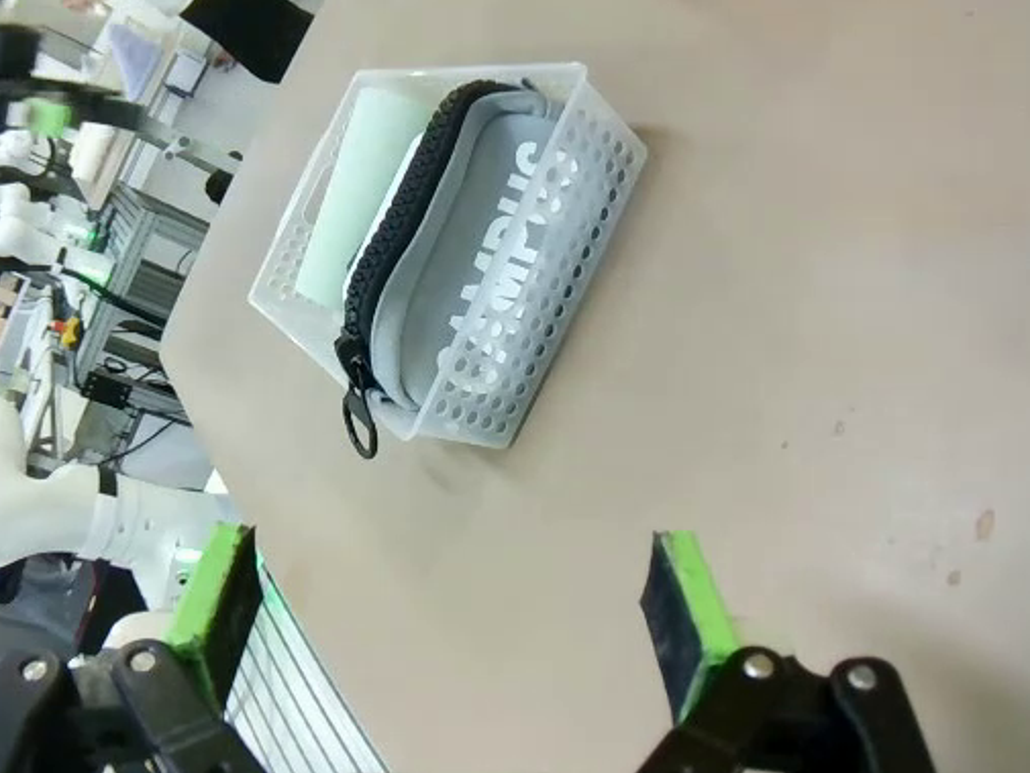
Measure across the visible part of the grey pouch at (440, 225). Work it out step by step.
Real size ≈ 21.2 cm
Edges: (345, 424), (507, 86)
Apparent size = √((507 − 345)² + (424 − 86)²) = 375 px
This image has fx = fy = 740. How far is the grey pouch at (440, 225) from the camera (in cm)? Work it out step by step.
Distance = focal length × real size ÷ apparent size = 740 × 21.2 ÷ 375 = 41.8 cm
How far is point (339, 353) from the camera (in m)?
0.395
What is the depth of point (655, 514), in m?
0.318
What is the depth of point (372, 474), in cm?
50.6
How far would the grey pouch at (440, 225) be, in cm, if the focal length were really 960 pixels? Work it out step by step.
Distance = focal length × real size ÷ apparent size = 960 × 21.2 ÷ 375 = 54.3 cm
